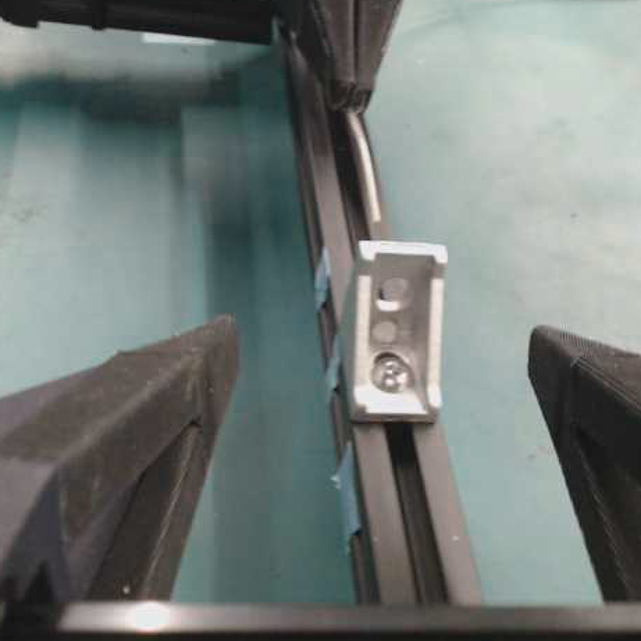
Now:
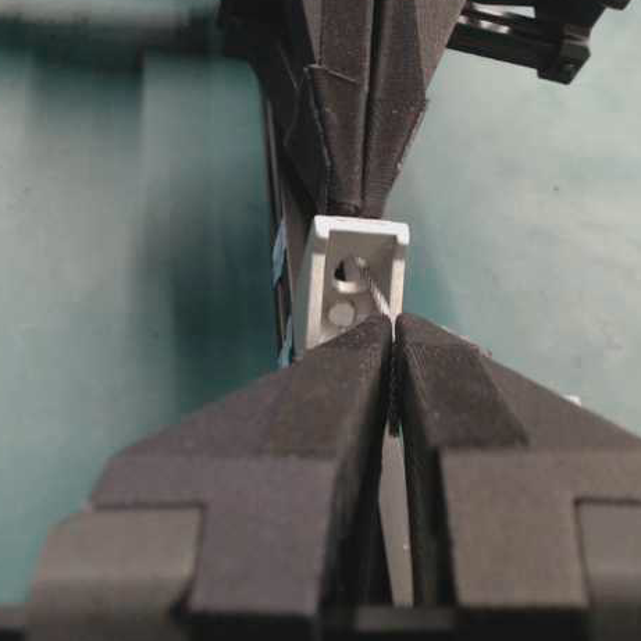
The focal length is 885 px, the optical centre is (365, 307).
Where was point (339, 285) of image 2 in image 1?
[382, 304]
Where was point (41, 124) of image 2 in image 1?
[90, 173]
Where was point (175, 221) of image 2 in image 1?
[220, 257]
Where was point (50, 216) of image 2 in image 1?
[105, 256]
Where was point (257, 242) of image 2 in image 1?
[297, 274]
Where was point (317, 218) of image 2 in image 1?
[362, 243]
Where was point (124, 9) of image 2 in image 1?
[159, 64]
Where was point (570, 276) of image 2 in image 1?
[592, 295]
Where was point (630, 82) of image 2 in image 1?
[637, 114]
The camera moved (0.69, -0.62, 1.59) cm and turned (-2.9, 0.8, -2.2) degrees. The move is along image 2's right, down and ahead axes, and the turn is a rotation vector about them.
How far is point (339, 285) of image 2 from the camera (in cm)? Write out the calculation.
Match in image 1: (382, 304)
Lens distortion: small
With the camera's turn undone = (382, 304) rotated by (2.9, -0.8, 2.2) degrees = (371, 260)
Parallax in x = 371 − 339 = 32 px
Pixels from centre = 371 − 365 = 6 px
Depth = (focal length × move right − pixels from centre × move ahead) / parallax = (885 × 0.69 − 6 × 1.59) / 32 = (610.65 − 9.54) / 32 = 601.11 / 32 = 18.8 cm
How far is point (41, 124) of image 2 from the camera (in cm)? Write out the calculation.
Match in image 1: (90, 173)
Lens distortion: small
With the camera's turn undone = (90, 173) rotated by (2.9, -0.8, 2.2) degrees = (80, 115)
Parallax in x = 80 − 41 = 39 px
Pixels from centre = 80 − 365 = -285 px
Depth = (focal length × move right − pixels from centre × move ahead) / parallax = (885 × 0.69 − (-285) × 1.59) / 39 = (610.65 − (-453.15)) / 39 = 1063.8 / 39 = 27.3 cm
